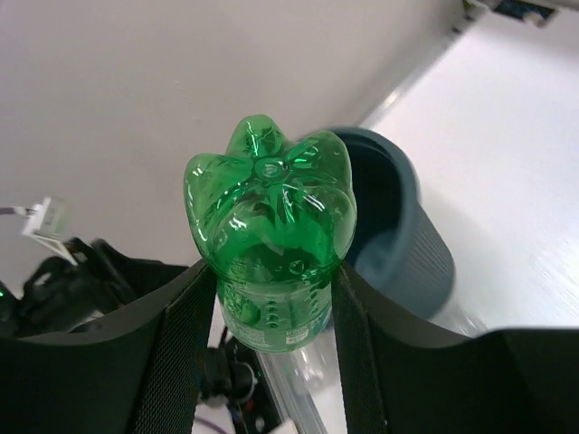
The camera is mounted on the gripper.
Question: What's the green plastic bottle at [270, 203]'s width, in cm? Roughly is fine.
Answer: Approx. 5 centimetres.

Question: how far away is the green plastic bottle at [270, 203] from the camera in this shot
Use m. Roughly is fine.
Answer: Approx. 0.10 metres.

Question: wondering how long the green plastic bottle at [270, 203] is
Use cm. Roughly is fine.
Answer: Approx. 8 centimetres.

